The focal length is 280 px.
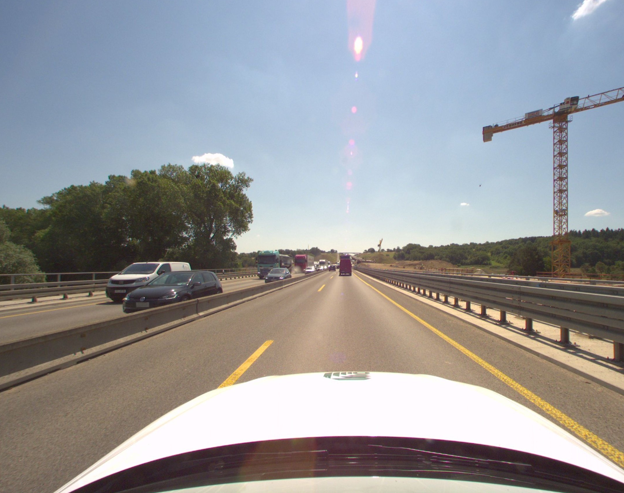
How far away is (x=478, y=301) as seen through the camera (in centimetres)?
731

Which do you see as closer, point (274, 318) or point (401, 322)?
point (401, 322)

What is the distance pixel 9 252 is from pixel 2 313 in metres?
51.5

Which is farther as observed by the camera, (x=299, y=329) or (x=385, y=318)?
(x=385, y=318)

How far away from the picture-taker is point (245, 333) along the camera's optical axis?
6726 millimetres

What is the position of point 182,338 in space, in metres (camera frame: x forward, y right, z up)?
(6.42, -2.79, -1.99)

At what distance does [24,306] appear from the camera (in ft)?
41.0

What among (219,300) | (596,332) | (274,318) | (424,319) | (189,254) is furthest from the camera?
(189,254)

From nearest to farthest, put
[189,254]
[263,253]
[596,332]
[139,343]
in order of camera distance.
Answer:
[596,332]
[139,343]
[263,253]
[189,254]

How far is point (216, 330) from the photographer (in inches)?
280

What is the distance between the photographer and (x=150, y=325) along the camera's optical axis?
6.77 m

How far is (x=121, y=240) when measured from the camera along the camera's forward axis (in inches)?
3083

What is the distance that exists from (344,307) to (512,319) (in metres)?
5.47

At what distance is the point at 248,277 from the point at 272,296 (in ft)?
82.4

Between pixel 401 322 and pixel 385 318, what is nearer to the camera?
pixel 401 322

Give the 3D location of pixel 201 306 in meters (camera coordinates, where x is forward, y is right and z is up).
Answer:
(9.09, -3.36, -1.87)

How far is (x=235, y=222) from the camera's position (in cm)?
5602

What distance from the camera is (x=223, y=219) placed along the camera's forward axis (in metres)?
55.3

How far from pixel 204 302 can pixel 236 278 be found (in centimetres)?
2732

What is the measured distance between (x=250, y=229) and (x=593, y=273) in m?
60.5

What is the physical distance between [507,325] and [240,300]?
9.74 meters

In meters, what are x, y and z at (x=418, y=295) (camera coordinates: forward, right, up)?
(13.18, 5.27, -2.38)

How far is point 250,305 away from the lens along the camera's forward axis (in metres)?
11.7
